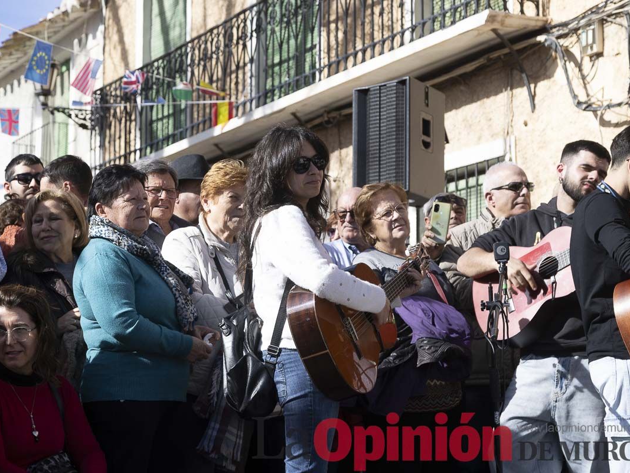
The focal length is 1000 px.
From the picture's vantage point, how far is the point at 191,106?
1561 centimetres

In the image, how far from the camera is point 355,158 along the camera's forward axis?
845 cm

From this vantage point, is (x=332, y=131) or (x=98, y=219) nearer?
(x=98, y=219)

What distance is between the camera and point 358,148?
332 inches

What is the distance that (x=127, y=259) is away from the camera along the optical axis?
15.9 feet

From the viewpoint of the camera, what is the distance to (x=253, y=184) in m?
4.58

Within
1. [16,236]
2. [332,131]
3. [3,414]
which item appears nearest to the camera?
[3,414]

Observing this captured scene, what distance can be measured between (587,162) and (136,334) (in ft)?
9.17

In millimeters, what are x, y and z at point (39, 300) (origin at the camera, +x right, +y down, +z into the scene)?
(-1320, 304, 4789)

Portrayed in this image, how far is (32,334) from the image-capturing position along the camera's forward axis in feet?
15.4

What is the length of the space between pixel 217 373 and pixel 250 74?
9.91 m

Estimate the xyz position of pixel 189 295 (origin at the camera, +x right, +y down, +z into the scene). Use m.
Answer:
(-0.64, 0.30, 5.08)

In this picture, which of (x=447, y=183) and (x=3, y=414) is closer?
(x=3, y=414)

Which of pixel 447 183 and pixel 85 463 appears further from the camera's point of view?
pixel 447 183

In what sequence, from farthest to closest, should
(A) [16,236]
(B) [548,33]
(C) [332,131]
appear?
1. (C) [332,131]
2. (B) [548,33]
3. (A) [16,236]

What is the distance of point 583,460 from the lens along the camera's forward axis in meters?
5.23

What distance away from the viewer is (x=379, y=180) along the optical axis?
323 inches

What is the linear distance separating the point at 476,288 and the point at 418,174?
7.73 ft

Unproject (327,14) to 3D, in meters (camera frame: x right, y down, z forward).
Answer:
(0.16, -2.84, 12.80)

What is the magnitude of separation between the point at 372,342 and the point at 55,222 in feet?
6.20

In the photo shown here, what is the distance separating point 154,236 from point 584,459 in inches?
107

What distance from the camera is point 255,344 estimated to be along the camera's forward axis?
14.6 ft

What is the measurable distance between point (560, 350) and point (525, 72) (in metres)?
5.36
